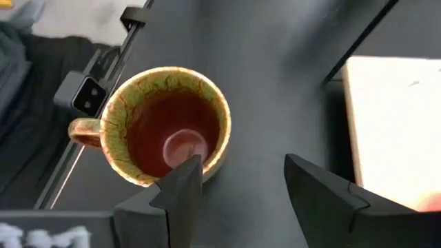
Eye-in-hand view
the brown mug near <164, 127> sideways correction: left by 3.0 in
the brown mug near <164, 127> depth along approach from the jaw tips: 5.5 in
